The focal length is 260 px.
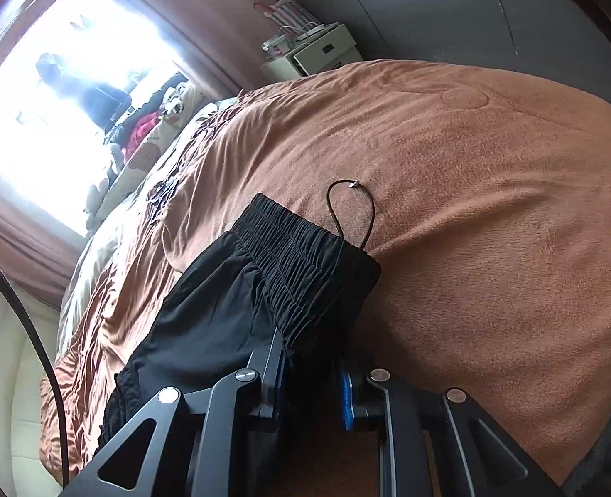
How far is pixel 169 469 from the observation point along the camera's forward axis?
0.121ft

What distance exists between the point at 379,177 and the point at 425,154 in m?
0.05

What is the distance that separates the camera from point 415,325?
0.14 m

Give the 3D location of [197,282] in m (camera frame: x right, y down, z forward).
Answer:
(-0.109, 0.032, 0.247)

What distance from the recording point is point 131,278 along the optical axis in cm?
48.1

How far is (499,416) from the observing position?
0.09 meters

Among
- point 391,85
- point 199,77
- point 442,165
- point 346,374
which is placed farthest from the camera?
point 199,77

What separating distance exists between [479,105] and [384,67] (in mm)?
221

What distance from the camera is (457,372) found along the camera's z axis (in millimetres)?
116

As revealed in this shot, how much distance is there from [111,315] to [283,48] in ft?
4.45

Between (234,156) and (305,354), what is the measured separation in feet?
1.32

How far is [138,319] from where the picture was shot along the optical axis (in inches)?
16.39

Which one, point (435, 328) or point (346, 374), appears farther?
point (435, 328)

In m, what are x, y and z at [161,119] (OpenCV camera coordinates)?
(-0.856, -0.783, 1.262)

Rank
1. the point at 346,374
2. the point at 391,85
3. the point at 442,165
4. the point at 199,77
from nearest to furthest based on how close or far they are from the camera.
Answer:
1. the point at 346,374
2. the point at 442,165
3. the point at 391,85
4. the point at 199,77

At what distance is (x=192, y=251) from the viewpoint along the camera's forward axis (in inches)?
14.57

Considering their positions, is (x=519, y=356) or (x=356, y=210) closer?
(x=519, y=356)

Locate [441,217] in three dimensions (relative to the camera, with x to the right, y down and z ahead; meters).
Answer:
(0.094, -0.022, 0.164)

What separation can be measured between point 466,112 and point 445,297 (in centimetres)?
18.9

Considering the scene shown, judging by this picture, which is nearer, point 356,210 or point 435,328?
point 435,328

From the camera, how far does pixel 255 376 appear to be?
71mm

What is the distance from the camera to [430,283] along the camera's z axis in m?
0.15

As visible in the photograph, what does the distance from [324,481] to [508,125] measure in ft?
1.00
